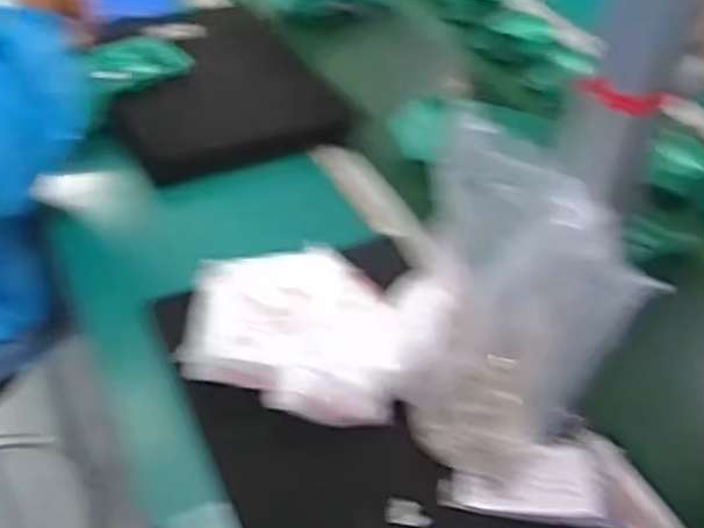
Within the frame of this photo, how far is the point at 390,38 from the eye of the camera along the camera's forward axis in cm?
112.9

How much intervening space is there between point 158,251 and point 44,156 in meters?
0.164

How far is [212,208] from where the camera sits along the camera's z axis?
912mm

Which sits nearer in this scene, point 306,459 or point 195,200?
point 306,459

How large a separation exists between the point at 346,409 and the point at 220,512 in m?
0.116

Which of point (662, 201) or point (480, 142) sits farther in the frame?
point (662, 201)

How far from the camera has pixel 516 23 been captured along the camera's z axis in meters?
1.144

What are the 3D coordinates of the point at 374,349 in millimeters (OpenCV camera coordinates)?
(16, 66, 613)

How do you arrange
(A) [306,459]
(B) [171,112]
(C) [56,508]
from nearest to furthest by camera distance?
(A) [306,459] → (B) [171,112] → (C) [56,508]

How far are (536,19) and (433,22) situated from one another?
0.136 meters

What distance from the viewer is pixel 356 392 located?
0.591 m

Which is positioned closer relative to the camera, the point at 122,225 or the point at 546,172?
the point at 546,172

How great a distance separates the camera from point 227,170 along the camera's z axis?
90.7 cm

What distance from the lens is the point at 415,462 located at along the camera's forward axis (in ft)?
1.882

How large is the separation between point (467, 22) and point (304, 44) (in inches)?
9.00

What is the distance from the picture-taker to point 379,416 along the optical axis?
0.592 metres

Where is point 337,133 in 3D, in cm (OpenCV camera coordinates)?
(-1.8, -14.2, 92.5)

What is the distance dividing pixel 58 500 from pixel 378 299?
0.808 metres

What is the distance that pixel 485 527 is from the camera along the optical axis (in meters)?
0.538

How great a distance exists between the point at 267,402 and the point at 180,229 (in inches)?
14.80

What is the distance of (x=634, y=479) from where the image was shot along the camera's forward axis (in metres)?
0.583

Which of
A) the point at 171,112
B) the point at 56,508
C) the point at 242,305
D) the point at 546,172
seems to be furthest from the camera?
the point at 56,508

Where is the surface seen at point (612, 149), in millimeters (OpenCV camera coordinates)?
(154, -66, 505)
